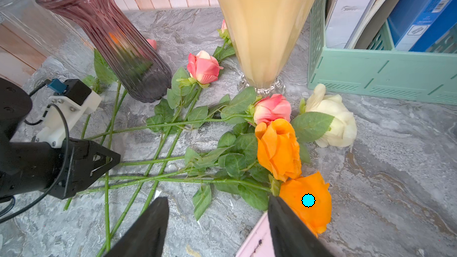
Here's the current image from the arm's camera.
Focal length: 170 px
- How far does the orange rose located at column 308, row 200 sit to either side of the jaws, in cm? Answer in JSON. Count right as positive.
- {"right_cm": 10}
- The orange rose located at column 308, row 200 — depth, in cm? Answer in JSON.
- {"estimate_cm": 19}
